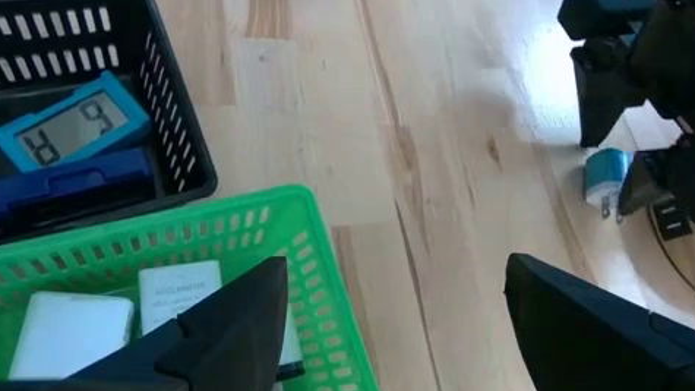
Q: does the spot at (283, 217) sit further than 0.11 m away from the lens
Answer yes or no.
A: Yes.
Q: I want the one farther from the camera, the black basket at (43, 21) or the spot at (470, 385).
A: spot at (470, 385)
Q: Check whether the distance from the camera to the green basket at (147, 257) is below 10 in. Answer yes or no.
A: Yes.
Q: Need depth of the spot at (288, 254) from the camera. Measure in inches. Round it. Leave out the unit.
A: 9
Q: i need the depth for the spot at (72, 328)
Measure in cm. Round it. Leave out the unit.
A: 19
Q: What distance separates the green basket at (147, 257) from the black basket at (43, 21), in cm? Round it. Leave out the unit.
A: 12
